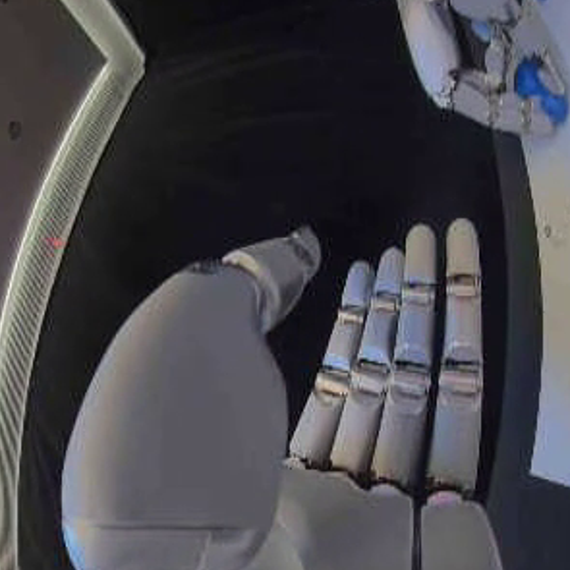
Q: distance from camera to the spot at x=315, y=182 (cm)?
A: 57.9 cm
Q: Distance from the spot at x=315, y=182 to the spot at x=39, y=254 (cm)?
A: 128.0 cm
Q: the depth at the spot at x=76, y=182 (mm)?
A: 1040 mm
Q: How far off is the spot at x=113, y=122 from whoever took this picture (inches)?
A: 45.8 in
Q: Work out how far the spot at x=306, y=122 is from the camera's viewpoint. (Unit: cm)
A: 62.5 cm
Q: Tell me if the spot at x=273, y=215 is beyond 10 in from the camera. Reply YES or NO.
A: YES
